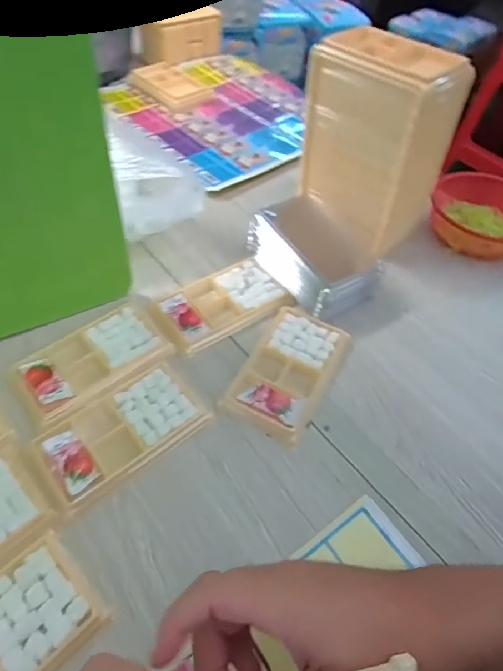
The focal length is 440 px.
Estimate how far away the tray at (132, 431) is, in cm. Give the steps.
Opposite edges: (44, 484), (188, 386)
Real size ≈ 14.6 cm
Size in the image = √((188 − 44)² + (484 − 386)²) = 174 px
Depth = focal length × real size ÷ size in the image = 440 × 14.6 ÷ 174 = 36.9 cm
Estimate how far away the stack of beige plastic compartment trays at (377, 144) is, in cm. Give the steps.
Opposite edges: (439, 47), (365, 253)
Real size ≈ 25.6 cm
Size in the image = √((439 − 365)² + (253 − 47)²) = 219 px
Depth = focal length × real size ÷ size in the image = 440 × 25.6 ÷ 219 = 51.4 cm
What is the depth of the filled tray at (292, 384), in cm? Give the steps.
Opposite edges: (316, 318), (255, 426)
Real size ≈ 11.9 cm
Size in the image = √((316 − 255)² + (426 − 318)²) = 124 px
Depth = focal length × real size ÷ size in the image = 440 × 11.9 ÷ 124 = 42.2 cm
